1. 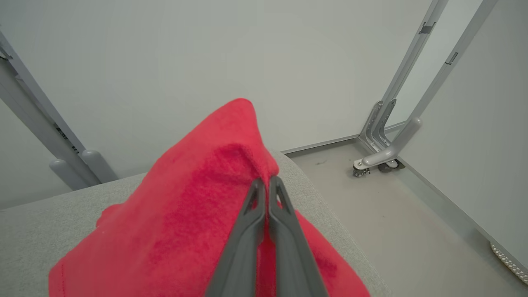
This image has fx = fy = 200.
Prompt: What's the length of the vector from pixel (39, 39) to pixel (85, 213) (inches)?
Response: It comes to 10.4 inches.

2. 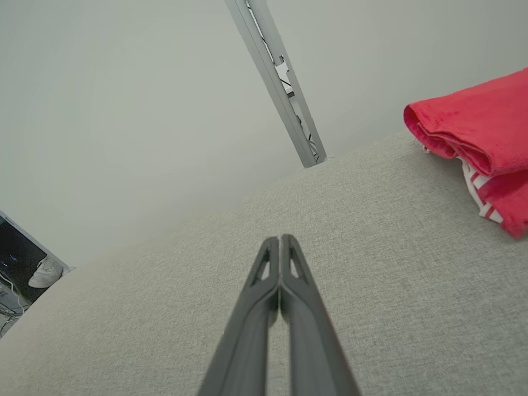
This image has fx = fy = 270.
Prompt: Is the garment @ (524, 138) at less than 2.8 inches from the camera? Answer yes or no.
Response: No

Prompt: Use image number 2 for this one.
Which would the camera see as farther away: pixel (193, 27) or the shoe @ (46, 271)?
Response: The more distant is the shoe @ (46, 271).

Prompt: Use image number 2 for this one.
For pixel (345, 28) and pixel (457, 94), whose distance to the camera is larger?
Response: That's pixel (345, 28).

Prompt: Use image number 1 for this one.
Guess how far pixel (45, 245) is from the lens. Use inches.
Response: That's 8.4 inches.

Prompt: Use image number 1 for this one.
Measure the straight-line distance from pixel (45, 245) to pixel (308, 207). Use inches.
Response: ~12.5 inches

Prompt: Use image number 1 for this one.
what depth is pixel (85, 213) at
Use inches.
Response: The depth is 9.7 inches.

